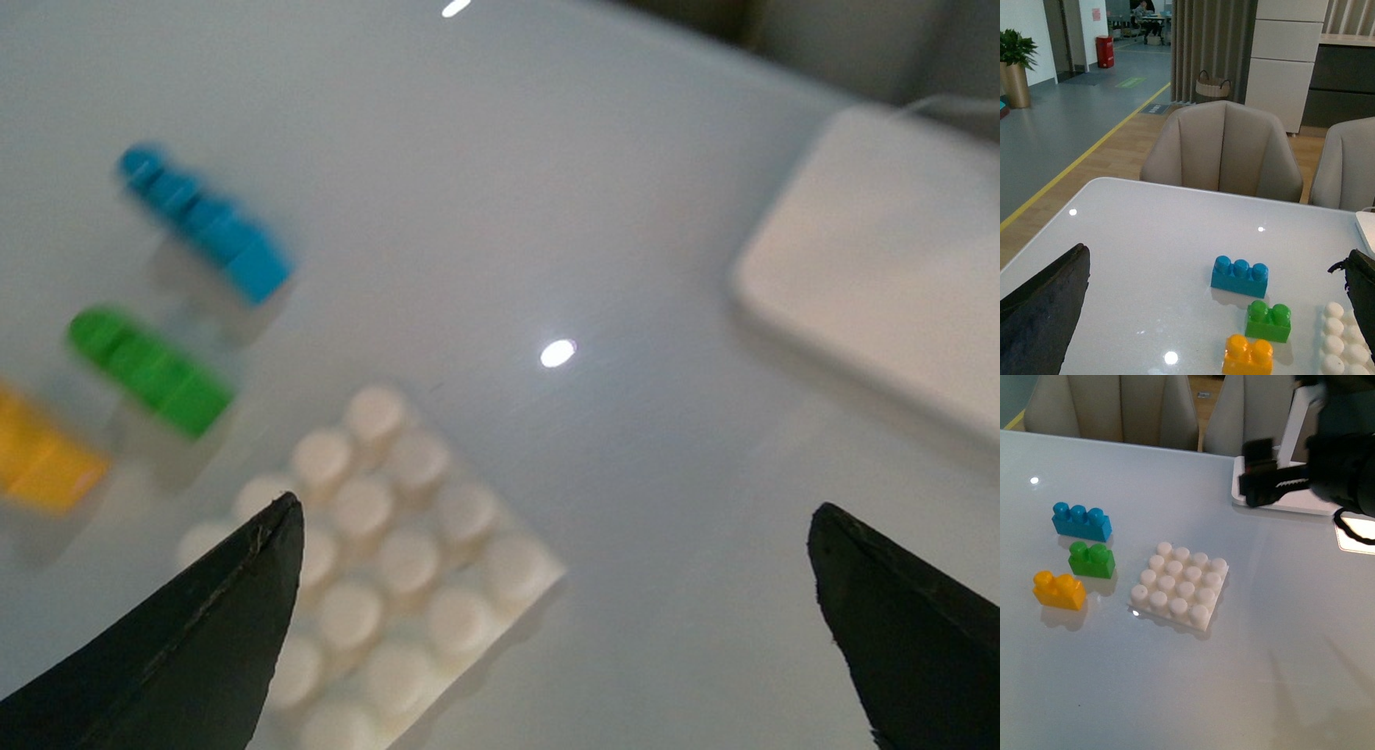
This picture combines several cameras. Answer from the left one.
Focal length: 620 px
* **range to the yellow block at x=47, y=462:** 29.1 cm
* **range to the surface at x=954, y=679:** 7.2 cm
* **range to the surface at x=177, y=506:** 31.3 cm
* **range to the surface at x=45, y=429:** 29.4 cm
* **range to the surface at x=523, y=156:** 42.8 cm
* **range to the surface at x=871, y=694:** 8.6 cm
